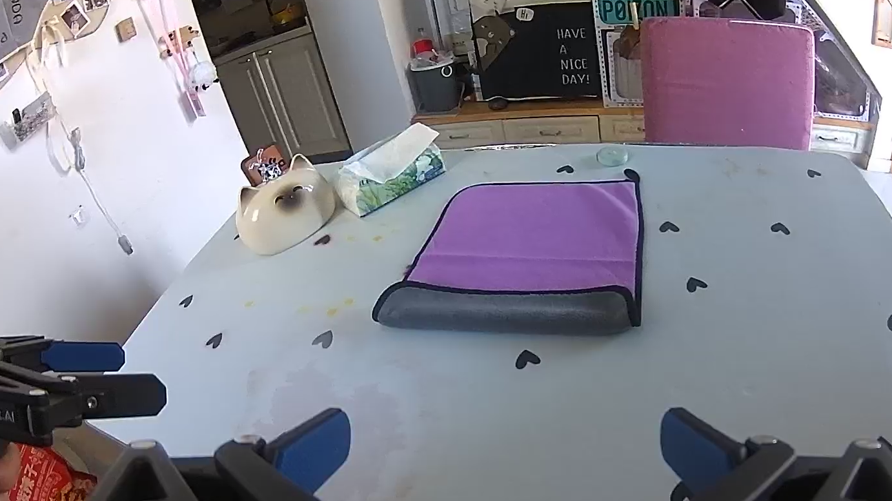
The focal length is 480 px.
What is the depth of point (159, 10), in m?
0.936
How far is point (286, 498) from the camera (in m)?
0.067
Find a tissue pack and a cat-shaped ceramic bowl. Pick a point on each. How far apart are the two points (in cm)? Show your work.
Tissue pack: pixel (403, 161), depth ≈ 76.1 cm
Cat-shaped ceramic bowl: pixel (278, 214), depth ≈ 69.7 cm
Gap across the image ≈ 21.4 cm
Depth gap = 76.1 - 69.7 = 6.4 cm
Total distance = √(gap across the image² + depth gap²) = √(21.4² + 6.4²) = 22.3 cm
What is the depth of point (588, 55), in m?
2.069
